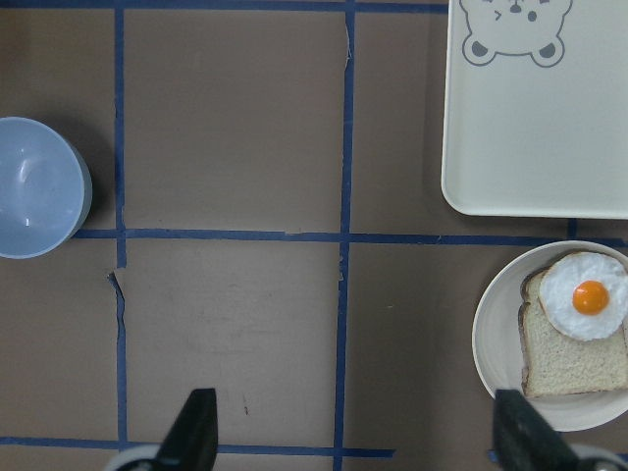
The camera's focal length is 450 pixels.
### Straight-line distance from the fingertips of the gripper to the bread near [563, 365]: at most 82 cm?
yes

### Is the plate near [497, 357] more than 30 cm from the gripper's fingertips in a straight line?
yes

